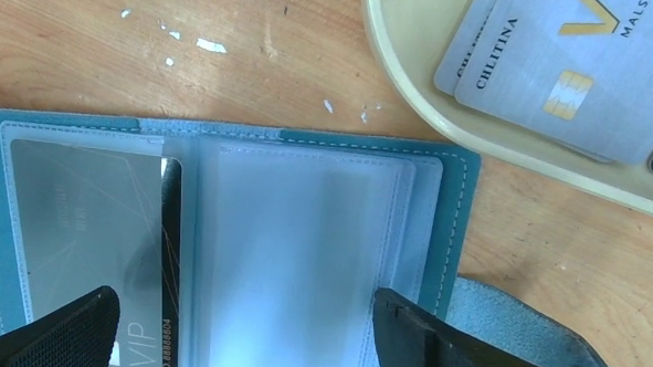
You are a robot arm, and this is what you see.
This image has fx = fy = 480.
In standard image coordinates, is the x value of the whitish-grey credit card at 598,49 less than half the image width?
No
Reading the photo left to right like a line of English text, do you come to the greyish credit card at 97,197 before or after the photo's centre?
Before
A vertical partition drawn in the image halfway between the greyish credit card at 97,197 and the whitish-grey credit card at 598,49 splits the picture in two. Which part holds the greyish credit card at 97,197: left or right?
Left
